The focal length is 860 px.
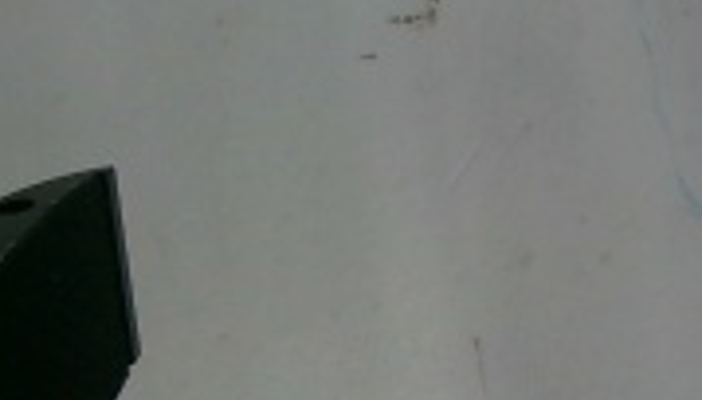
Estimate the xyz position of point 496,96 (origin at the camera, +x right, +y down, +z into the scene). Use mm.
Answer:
(40, -28, 229)

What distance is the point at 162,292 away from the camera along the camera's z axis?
0.805 ft

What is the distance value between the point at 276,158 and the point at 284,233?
0.021 m

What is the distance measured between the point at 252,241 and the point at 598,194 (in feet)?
0.314

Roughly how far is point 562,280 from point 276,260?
79mm

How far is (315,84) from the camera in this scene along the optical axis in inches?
9.24

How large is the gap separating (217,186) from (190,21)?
0.150ft

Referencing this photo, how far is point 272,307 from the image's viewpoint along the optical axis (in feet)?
0.794

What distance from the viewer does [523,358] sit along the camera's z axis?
0.772 ft

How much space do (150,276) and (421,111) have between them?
8.8 cm

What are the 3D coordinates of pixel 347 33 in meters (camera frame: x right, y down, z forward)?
(-0.001, -0.046, 0.232)

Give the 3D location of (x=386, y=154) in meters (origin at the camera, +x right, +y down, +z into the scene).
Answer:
(0.010, -0.013, 0.234)

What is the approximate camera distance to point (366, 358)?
240 millimetres

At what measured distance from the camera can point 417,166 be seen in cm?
23.4

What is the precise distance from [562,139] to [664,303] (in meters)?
0.053

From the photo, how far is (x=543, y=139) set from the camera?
229mm

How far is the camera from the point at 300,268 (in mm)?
240

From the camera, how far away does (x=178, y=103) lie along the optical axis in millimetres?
240

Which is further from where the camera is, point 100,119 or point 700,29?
point 100,119

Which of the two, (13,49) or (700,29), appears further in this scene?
(13,49)
